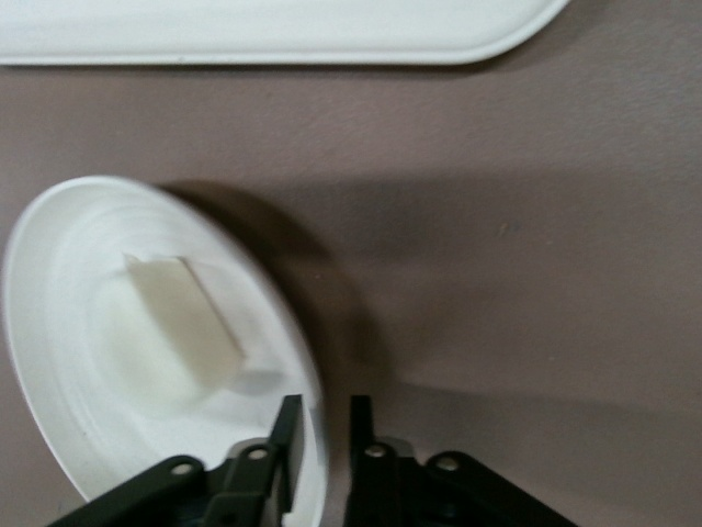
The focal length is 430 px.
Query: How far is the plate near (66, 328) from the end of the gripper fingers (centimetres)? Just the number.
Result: 16.2
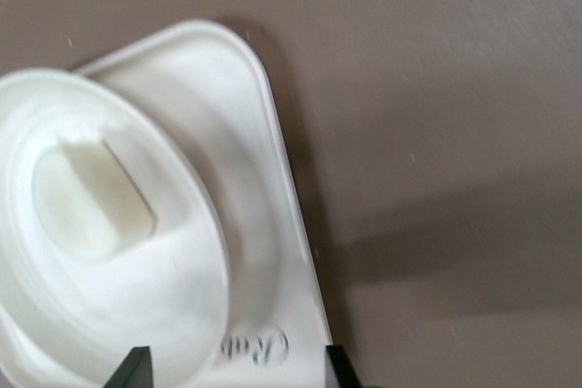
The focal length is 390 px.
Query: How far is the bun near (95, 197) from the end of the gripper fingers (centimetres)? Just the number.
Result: 10.7
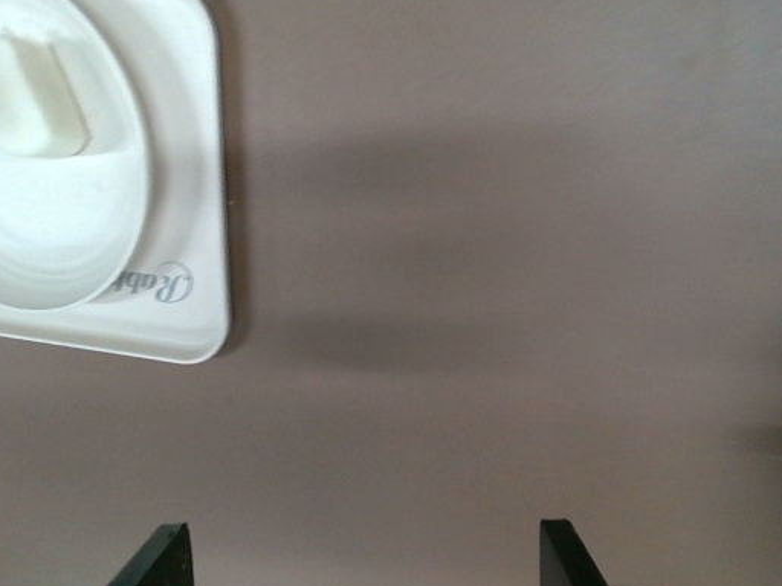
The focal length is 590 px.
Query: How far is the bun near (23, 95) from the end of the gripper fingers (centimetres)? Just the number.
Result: 29.7
